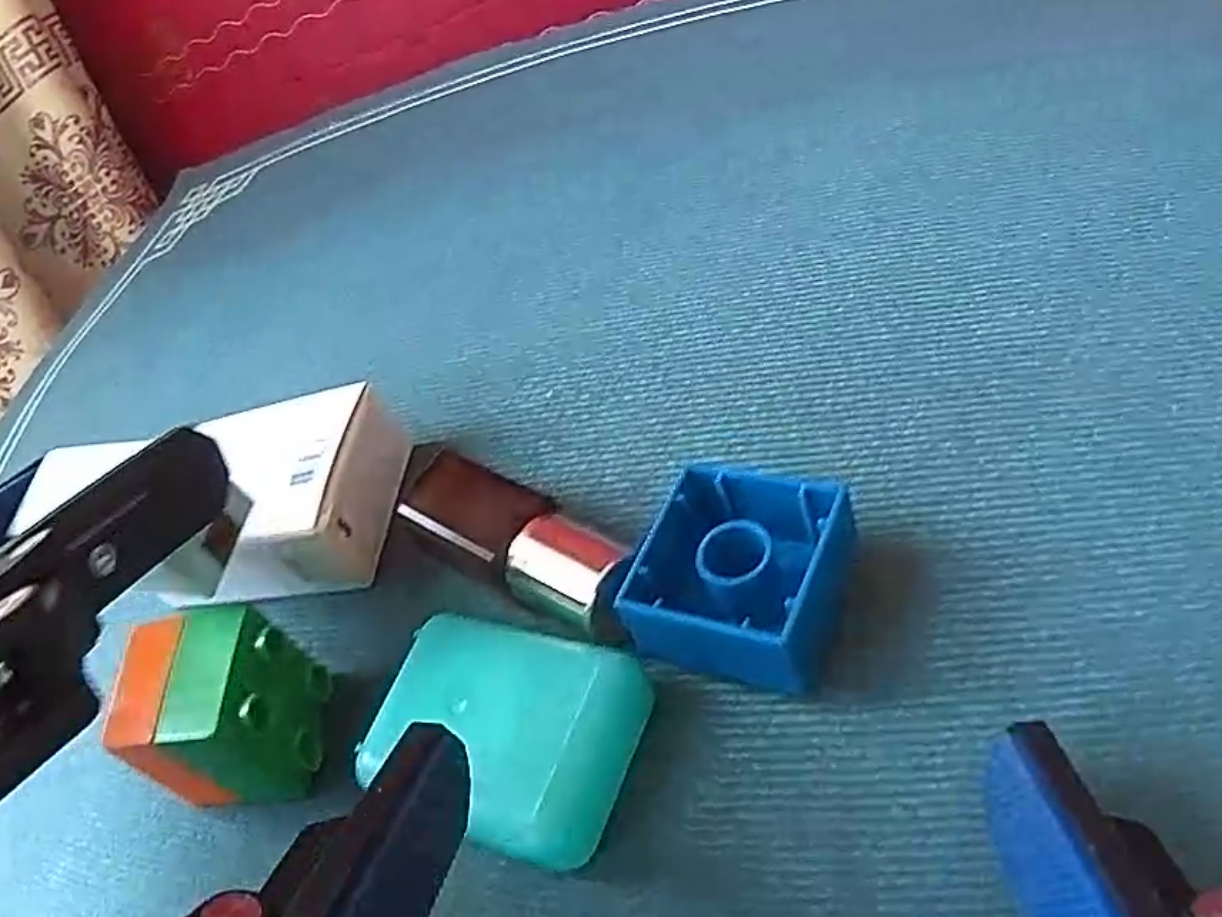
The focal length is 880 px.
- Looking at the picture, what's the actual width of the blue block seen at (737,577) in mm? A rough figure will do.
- Approximately 35 millimetres.
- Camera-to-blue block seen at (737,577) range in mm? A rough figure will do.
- Approximately 151 millimetres.
